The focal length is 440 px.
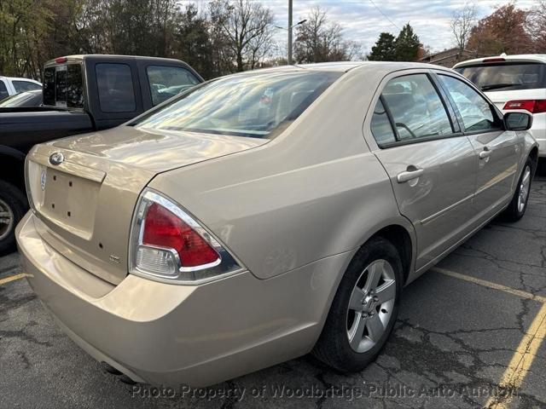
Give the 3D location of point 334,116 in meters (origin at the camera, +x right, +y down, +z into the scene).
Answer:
(0.31, -0.44, 2.16)

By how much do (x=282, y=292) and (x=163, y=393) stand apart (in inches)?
37.7

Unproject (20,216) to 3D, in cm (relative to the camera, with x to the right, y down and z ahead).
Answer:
(-234, 11, 404)

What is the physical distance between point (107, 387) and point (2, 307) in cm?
140

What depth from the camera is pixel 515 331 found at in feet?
8.90

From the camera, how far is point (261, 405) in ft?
7.00

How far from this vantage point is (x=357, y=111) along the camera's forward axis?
227cm

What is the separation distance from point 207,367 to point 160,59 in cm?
427

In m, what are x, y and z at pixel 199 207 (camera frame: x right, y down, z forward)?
(-0.26, 0.01, 1.56)

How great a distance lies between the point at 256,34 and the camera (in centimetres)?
4684

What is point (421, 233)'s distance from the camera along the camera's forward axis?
2.59 m

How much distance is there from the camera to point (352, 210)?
2006 millimetres

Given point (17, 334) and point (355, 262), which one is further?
point (17, 334)

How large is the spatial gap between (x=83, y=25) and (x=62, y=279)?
3582 cm

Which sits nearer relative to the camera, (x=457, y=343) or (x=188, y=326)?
(x=188, y=326)

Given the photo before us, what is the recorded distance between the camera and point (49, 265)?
2041 millimetres

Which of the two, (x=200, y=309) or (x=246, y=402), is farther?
(x=246, y=402)

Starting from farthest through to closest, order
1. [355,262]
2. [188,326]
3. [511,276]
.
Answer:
[511,276], [355,262], [188,326]

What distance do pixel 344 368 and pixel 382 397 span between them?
227 mm

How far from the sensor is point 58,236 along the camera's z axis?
2.10 m

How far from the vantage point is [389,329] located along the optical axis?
98.2 inches

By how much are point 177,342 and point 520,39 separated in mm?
36308

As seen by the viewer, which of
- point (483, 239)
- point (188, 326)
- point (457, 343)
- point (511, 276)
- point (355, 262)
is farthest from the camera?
point (483, 239)
